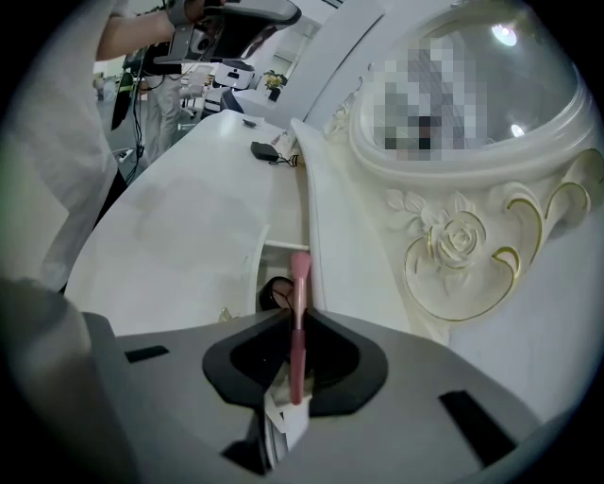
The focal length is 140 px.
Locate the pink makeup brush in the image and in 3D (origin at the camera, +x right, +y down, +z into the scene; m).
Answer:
[300, 279], at (-0.002, 0.032, 0.115)

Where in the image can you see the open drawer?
[278, 260]

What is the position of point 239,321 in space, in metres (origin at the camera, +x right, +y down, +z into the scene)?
(-0.039, 0.051, 0.077)

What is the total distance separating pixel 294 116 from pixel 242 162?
0.990 m

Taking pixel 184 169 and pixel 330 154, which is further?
pixel 330 154

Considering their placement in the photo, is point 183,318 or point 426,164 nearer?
point 183,318

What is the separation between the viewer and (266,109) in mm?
844

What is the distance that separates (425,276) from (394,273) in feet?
0.143

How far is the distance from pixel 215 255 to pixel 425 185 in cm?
30.1

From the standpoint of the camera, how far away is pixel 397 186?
0.199 metres

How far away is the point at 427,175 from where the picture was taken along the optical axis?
0.147 metres

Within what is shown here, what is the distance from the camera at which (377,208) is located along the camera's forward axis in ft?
0.766

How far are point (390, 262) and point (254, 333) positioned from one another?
20.1 centimetres

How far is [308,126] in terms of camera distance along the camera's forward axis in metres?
0.482

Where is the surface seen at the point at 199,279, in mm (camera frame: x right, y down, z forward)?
(-124, 47, 147)

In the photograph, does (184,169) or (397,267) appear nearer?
(397,267)

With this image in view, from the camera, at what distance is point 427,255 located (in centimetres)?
14.3

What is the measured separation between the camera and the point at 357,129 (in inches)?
11.40

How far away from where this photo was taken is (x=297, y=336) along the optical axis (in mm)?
98
